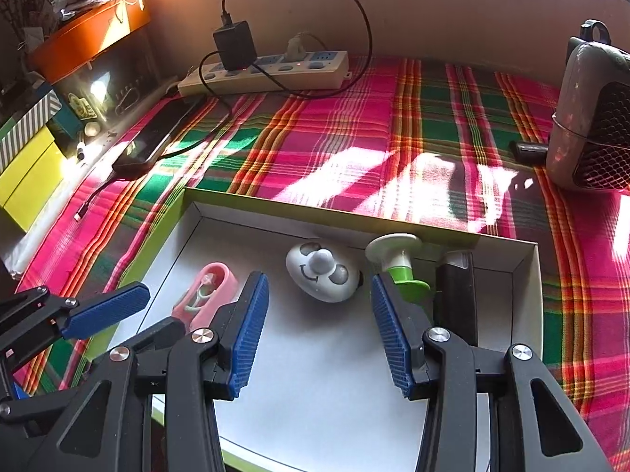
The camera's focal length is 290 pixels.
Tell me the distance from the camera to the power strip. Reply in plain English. Measured from the camera, the power strip is 32.5 centimeters away.
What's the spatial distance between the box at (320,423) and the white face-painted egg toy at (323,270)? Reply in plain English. The Euclidean distance from the box at (320,423) to the white face-painted egg toy at (323,270) measures 8.7 centimeters.
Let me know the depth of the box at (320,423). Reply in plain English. The box at (320,423) is at a depth of 12.2 centimeters.
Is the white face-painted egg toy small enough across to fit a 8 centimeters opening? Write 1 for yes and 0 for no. 1
